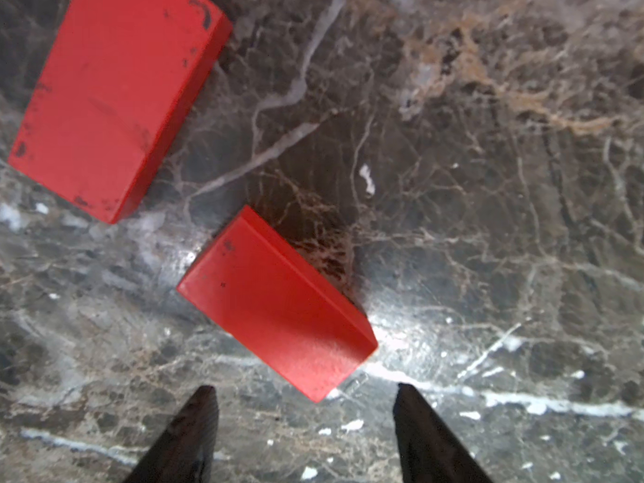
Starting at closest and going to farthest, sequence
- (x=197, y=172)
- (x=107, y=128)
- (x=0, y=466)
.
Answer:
1. (x=107, y=128)
2. (x=197, y=172)
3. (x=0, y=466)

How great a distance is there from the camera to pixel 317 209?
4.04 inches

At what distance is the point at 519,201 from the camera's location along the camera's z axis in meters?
0.11

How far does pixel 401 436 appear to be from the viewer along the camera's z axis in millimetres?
95

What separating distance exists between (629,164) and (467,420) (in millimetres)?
107

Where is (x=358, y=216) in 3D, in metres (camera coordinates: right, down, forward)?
(0.012, -0.008, 0.105)

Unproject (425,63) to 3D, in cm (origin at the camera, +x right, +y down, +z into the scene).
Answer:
(3.0, -4.9, 9.1)

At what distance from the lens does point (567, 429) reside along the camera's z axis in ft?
0.48

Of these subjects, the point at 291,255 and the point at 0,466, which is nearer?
the point at 291,255

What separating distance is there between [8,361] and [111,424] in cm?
4.4

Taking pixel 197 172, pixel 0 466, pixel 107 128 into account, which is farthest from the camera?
pixel 0 466

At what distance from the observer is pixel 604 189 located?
10.9 cm

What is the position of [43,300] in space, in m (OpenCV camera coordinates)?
(-0.097, 0.019, 0.105)

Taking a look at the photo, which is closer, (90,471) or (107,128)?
(107,128)

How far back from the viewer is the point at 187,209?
3.87 inches

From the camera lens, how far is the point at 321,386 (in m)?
0.11

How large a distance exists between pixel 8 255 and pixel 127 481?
0.280 feet

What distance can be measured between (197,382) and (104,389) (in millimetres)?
36

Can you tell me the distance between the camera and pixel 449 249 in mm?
112

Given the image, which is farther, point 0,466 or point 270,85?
point 0,466

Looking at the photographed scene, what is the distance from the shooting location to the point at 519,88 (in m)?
0.10

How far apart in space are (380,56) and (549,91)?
53 millimetres
